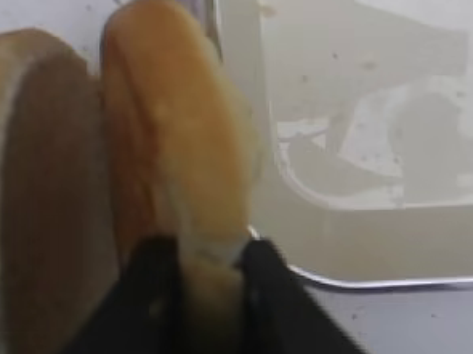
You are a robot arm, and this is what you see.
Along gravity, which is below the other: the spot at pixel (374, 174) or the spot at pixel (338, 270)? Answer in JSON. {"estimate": "spot at pixel (374, 174)"}
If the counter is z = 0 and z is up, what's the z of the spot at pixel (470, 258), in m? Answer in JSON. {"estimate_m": 0.019}
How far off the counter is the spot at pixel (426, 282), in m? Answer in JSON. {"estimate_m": 0.025}
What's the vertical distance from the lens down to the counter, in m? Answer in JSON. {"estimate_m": 0.194}
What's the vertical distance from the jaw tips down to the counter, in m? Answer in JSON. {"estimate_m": 0.086}
